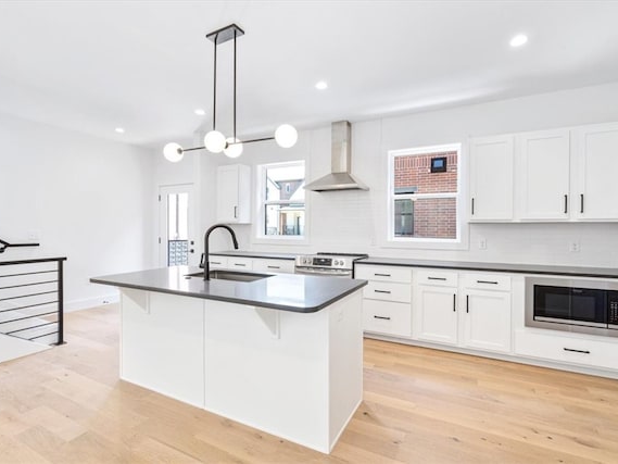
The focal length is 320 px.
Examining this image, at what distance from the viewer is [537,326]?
3010 millimetres

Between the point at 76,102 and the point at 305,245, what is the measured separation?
339 centimetres

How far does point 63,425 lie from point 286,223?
3609mm

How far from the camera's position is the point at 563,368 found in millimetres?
2969

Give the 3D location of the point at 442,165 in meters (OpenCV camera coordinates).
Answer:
(1.69, -0.84, 4.04)

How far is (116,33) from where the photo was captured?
8.15 ft

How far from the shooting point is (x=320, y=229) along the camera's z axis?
477 cm

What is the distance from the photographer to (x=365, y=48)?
266 cm

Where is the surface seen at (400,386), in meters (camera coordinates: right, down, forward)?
(0.76, 1.28, 2.66)

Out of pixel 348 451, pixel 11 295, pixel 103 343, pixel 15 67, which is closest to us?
pixel 348 451

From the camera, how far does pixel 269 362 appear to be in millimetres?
2065

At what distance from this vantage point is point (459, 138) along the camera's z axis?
390 centimetres

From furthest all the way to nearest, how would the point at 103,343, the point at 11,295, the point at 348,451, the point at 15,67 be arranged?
1. the point at 11,295
2. the point at 103,343
3. the point at 15,67
4. the point at 348,451

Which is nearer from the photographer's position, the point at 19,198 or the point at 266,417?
the point at 266,417

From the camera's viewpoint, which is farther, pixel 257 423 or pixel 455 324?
pixel 455 324

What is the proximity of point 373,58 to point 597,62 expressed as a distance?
2.00 m

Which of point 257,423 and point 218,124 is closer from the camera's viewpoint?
point 257,423

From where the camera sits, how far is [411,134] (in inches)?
165

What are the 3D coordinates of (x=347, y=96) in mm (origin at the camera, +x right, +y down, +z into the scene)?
(432, -1536, 3630)

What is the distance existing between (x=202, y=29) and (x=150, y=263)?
16.2ft

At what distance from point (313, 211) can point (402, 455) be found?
3423 mm

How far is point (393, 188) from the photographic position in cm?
437

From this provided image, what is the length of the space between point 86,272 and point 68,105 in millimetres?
2598
